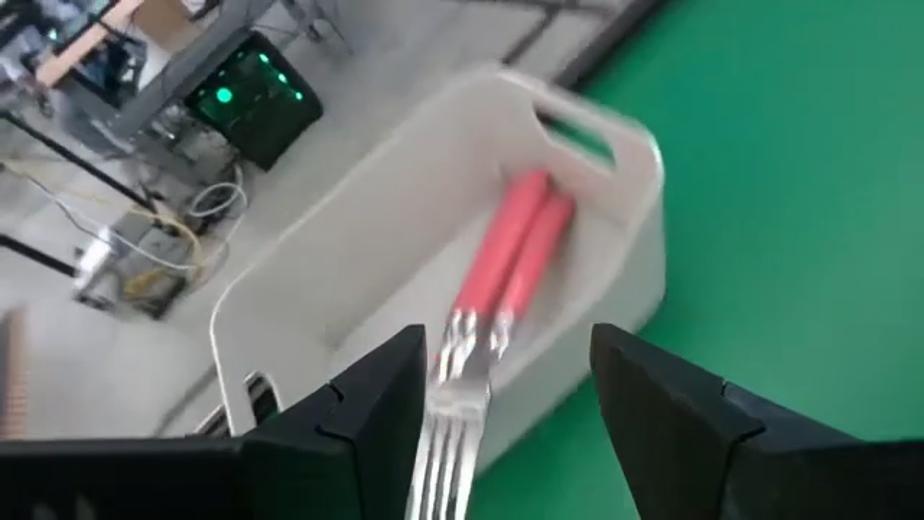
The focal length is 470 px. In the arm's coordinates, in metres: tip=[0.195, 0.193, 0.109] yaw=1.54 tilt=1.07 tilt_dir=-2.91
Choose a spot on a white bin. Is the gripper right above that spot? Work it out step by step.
White bin: pixel (357, 275)
Where the gripper would land: (612, 466)
Error right in the image ≈ -0.123 m
Error up in the image ≈ 0.112 m
Image right, in the arm's axes = (cos(yaw), sin(yaw)) = (cos(1.54), sin(1.54)) = (0.031, 1.000)
Image up, in the arm's axes = (-sin(yaw), cos(yaw)) = (-1.000, 0.031)
Move = error right × image right + error up × image up = -0.123 × (0.031, 1.000) + 0.112 × (-1.000, 0.031) = (-0.116, -0.120) m
Target = tip + move = (0.195, 0.193) + (-0.116, -0.120) = (0.079, 0.073) m
Length of the move = √((-0.116)² + (-0.120)²) = 0.167 m
Lined up (within 0.02 m)? 0.167 ≥ 0.02, so no
